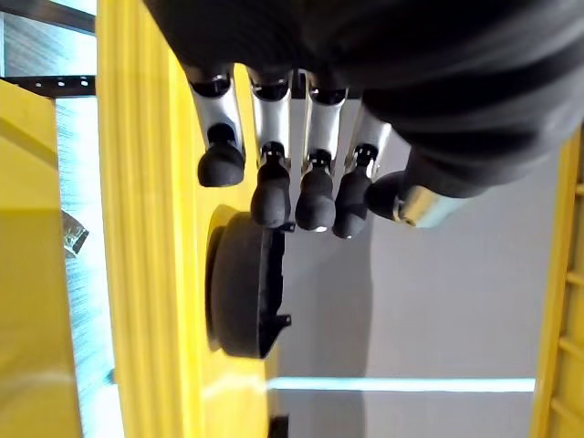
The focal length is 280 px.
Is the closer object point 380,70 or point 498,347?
point 380,70

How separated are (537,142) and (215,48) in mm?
81

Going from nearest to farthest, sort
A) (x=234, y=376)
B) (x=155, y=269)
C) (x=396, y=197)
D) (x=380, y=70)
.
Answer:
(x=380, y=70)
(x=396, y=197)
(x=155, y=269)
(x=234, y=376)

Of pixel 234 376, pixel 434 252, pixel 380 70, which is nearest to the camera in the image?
pixel 380 70

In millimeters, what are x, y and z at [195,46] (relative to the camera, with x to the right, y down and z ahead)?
(-28, -52, 79)

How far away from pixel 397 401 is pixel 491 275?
1.434ft

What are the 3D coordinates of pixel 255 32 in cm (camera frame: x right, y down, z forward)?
(-1.0, -4.7, 6.6)

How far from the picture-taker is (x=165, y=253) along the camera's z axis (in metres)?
0.19

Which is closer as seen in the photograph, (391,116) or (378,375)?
(391,116)

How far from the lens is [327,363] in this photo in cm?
83.0

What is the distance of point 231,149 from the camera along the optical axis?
0.12 metres

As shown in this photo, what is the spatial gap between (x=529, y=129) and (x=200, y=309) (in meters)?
0.23

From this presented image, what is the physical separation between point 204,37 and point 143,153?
13.7 cm

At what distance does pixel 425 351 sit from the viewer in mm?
794

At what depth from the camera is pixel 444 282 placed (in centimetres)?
77.0

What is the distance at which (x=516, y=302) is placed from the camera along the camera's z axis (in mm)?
759

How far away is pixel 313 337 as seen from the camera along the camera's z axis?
2.714 ft

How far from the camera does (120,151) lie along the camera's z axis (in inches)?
7.40

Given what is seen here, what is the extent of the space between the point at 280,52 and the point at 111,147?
0.552 feet

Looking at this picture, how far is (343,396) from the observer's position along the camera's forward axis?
83.4cm

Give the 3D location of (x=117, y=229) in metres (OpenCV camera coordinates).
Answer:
(-0.122, -0.004, 0.193)

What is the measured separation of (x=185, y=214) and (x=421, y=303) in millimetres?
743
